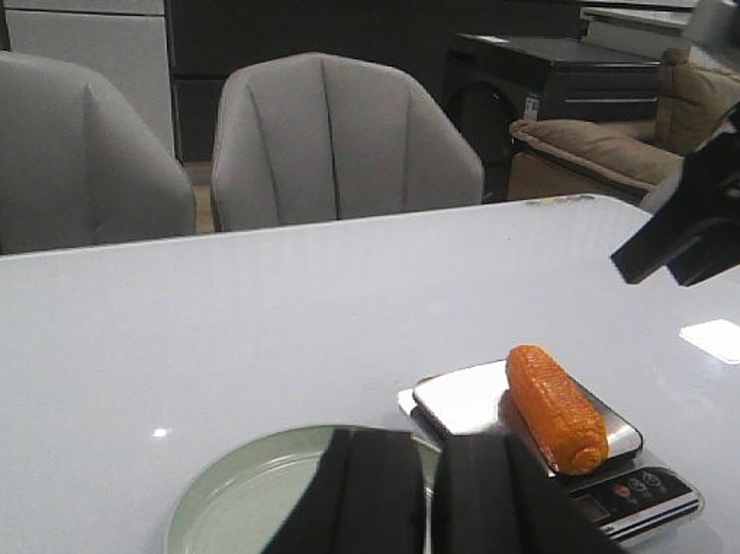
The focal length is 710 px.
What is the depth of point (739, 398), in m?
0.66
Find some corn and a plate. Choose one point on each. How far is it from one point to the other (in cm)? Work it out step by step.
Corn: pixel (565, 424), depth ≈ 47.2 cm
Plate: pixel (238, 501), depth ≈ 46.7 cm
Offset across the image ≈ 22.0 cm
Depth offset = 47.2 - 46.7 = 0.5 cm
Distance = √(offset across the image² + depth offset²) = √(22.0² + 0.5²) = 22.0 cm
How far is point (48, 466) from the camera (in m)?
0.50
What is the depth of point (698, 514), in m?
0.49
